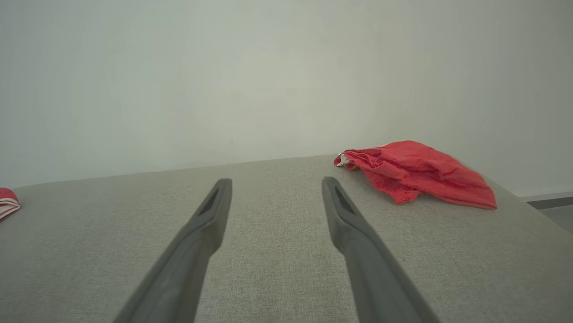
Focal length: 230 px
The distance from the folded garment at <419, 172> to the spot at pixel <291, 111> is 376 mm.
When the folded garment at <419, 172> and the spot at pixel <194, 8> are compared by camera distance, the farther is the spot at pixel <194, 8>.
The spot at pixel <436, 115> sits 607 mm from the camera.
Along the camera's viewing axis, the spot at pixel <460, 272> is 204 mm out.
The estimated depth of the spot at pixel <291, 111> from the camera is 604 mm.
